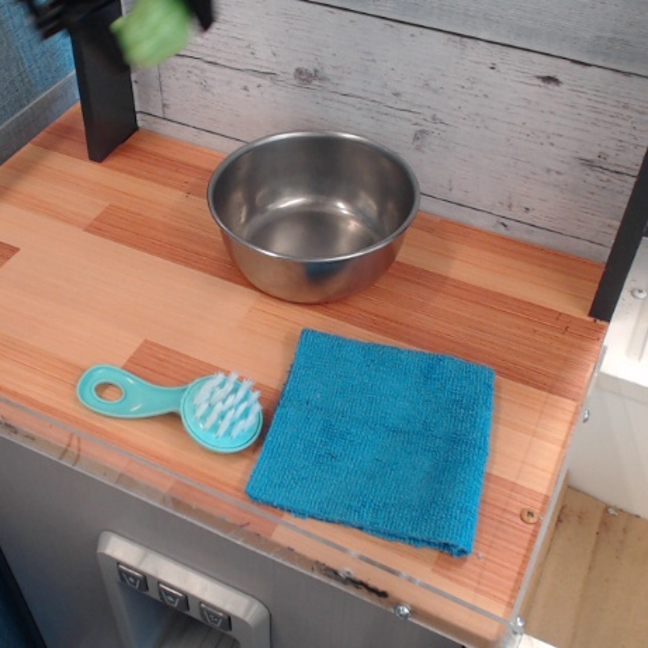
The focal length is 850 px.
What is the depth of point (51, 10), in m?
0.38
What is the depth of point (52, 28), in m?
0.39
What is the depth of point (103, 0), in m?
0.39
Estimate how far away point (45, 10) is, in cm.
38.2
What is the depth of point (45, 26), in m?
0.38
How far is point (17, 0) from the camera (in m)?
0.36
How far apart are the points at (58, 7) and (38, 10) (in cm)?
0.9
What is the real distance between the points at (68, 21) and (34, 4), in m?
0.02
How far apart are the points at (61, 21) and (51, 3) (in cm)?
0.9
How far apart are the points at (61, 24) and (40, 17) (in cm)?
1.0
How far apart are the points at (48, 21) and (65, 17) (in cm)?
0.8
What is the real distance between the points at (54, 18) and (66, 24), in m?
0.007
